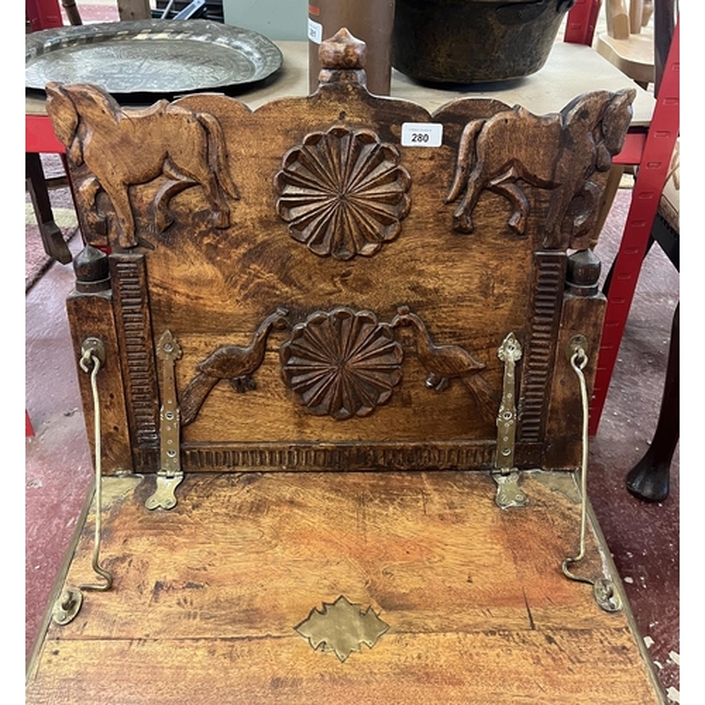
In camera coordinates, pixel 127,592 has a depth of 105.0 centimeters.
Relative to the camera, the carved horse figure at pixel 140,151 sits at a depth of 101.6 centimeters.
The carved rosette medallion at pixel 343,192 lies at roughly 103.7 centimeters from the camera.
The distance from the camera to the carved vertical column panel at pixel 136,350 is 110.8 centimeters.
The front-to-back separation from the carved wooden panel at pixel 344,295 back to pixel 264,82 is 21.3 centimeters.
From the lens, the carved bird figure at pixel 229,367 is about 111.8 centimeters away.
